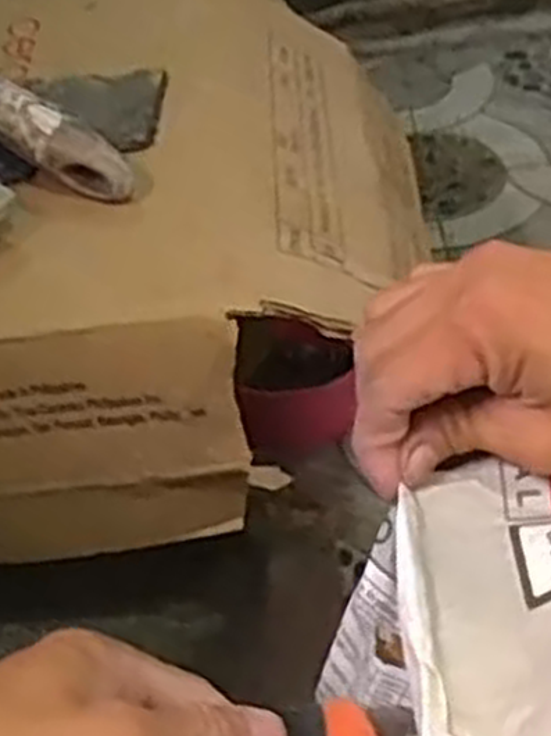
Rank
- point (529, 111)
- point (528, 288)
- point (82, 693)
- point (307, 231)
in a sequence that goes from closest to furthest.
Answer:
1. point (82, 693)
2. point (528, 288)
3. point (307, 231)
4. point (529, 111)

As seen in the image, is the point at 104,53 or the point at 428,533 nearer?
the point at 428,533

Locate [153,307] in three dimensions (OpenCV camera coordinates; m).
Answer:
(-0.066, -0.032, 0.599)

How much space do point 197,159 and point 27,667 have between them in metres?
0.436

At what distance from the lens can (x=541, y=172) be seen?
1267 mm

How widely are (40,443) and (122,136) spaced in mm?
203

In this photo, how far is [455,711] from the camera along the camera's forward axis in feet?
1.100

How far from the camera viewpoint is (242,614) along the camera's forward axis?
2.551 ft

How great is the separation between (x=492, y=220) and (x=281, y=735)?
951mm

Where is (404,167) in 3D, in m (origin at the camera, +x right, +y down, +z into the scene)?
(0.093, -0.144, 0.821)

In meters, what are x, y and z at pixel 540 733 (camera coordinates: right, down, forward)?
(0.077, 0.106, 0.315)

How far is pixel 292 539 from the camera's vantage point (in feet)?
2.488

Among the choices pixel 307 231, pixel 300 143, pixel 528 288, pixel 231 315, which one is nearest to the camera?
pixel 528 288

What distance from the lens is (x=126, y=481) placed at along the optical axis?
25.13 inches

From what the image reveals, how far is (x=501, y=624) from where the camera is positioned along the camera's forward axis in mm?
354

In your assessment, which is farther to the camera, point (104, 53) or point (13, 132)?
point (104, 53)

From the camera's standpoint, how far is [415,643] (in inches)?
13.82

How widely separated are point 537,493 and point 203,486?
28.9cm

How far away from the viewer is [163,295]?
0.605 metres

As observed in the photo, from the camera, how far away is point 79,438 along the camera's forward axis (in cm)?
62.3

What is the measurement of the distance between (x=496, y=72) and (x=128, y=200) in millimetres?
861

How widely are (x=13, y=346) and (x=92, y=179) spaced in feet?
0.394

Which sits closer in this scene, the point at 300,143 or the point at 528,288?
the point at 528,288
